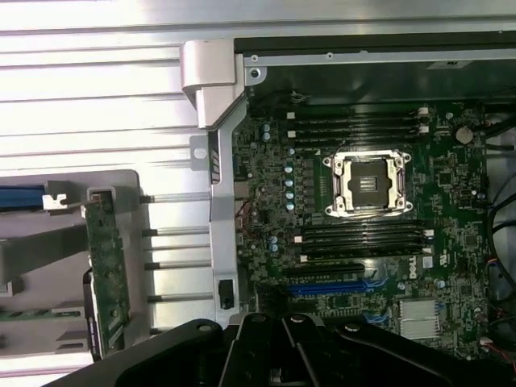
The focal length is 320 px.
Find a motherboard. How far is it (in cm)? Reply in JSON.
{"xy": [360, 203], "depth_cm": 35.8}
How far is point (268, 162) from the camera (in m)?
0.355
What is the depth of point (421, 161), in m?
0.362
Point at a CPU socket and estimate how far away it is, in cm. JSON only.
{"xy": [368, 176], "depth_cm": 35.8}
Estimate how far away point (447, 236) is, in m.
0.366
